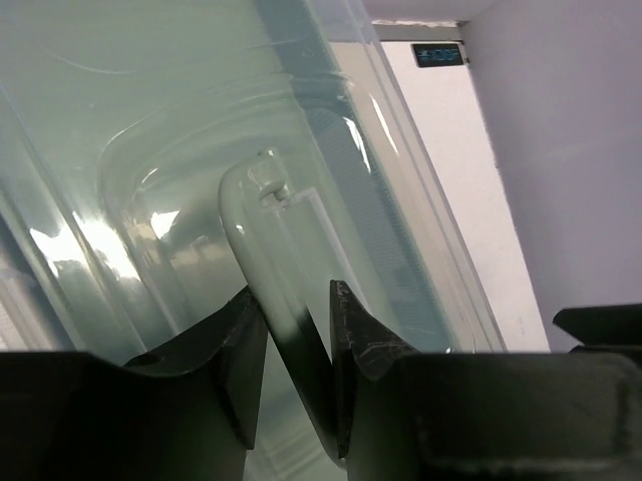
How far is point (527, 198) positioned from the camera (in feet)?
2.069

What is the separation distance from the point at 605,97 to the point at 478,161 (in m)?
0.170

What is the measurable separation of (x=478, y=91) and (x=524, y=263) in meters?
0.281

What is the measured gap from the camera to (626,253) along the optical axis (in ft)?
1.787

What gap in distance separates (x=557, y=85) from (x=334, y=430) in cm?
61.7

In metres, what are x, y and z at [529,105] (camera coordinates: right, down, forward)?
(0.327, -0.210, 0.590)

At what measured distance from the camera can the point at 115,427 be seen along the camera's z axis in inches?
1.65

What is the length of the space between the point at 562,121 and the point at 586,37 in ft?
0.351

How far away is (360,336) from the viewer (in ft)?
0.296

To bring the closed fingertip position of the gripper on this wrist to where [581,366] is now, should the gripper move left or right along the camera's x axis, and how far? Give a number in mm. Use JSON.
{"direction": "right", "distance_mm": 28}

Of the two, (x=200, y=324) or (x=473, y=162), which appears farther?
(x=473, y=162)

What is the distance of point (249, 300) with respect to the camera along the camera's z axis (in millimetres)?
120

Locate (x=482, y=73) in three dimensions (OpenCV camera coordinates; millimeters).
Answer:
(271, -275, 628)

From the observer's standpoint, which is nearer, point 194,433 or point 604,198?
point 194,433

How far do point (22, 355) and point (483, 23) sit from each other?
736mm

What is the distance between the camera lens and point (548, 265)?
0.634 meters

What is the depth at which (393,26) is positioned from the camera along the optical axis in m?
0.527

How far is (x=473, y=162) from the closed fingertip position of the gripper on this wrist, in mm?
507

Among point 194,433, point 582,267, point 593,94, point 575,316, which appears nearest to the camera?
point 194,433

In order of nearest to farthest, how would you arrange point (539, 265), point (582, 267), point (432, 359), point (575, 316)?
point (432, 359), point (575, 316), point (582, 267), point (539, 265)

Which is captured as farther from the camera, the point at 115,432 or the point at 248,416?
the point at 248,416

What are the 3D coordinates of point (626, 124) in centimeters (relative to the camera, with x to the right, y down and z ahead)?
(40.5, -15.5, 50.4)

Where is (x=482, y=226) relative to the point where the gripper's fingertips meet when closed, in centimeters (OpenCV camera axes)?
(24.7, -4.2, 41.3)

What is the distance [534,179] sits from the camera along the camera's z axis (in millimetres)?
614

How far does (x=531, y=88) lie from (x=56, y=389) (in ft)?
2.275

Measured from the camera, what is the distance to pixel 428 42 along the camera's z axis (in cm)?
55.8

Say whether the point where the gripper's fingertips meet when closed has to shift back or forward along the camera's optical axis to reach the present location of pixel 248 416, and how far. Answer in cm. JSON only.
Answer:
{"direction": "back", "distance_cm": 4.9}
